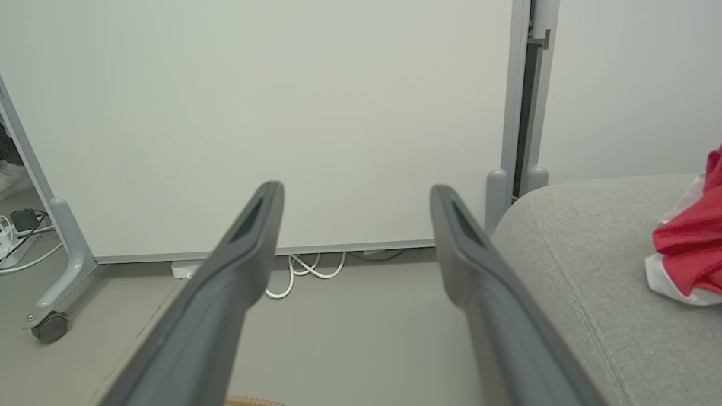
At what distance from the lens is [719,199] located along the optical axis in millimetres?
244

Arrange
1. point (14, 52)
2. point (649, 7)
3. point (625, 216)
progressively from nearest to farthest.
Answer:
point (625, 216)
point (649, 7)
point (14, 52)

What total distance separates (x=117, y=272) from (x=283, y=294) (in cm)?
47.5

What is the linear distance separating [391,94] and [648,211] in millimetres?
439

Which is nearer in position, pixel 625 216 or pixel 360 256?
pixel 625 216

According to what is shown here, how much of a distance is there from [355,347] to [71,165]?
2.304 ft

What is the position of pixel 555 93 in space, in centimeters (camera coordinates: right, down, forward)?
(35.6, -20.1, 66.8)

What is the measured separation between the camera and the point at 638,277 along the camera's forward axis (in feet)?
1.008

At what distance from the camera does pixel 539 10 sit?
600 mm

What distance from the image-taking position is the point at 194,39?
2.088 feet

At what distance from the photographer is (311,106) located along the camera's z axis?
693mm

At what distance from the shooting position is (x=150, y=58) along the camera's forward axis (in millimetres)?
655

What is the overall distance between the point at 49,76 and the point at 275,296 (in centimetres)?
62.7

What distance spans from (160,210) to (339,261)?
42.6 centimetres

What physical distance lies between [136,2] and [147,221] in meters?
0.462

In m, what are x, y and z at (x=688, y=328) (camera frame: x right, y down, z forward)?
(0.229, 0.088, 0.258)

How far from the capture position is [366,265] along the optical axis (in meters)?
0.906

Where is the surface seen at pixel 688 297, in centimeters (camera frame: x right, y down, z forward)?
(23.2, 6.8, 26.1)

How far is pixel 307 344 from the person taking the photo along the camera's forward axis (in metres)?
0.729

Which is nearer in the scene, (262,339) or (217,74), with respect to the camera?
(217,74)

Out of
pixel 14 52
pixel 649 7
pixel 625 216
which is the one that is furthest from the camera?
pixel 14 52

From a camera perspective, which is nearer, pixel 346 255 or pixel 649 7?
pixel 649 7

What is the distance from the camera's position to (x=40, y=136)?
2.427 ft
